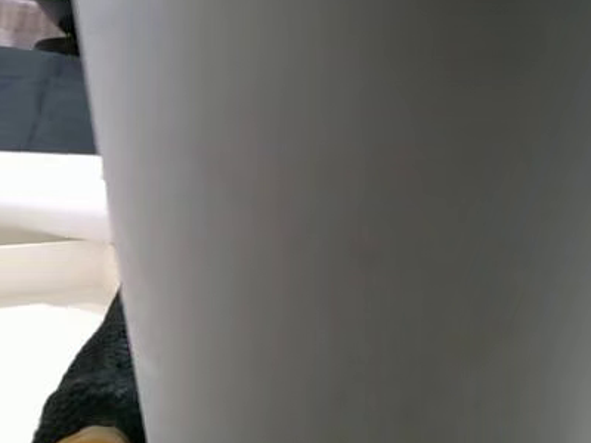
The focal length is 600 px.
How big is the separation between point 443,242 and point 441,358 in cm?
1.1

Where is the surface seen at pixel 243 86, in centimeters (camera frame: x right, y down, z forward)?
(-0.4, -1.0, 4.5)

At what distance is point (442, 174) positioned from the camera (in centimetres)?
4.6

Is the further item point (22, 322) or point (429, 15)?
point (22, 322)

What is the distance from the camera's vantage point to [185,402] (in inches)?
2.40

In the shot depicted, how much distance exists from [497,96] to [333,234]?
0.052 feet

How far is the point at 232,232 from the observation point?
0.166 ft

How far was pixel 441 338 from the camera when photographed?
5.2 centimetres

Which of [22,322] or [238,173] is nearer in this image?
[238,173]

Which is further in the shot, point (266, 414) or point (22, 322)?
point (22, 322)

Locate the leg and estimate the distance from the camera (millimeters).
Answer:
(374,198), 47 millimeters

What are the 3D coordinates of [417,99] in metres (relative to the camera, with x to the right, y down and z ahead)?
(0.009, -0.009, 0.044)

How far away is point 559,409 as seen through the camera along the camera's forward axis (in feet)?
0.194

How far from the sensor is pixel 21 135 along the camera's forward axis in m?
0.557

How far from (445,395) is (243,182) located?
1.05 inches

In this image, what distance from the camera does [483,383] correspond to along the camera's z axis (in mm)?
55

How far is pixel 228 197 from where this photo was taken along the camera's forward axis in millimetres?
49
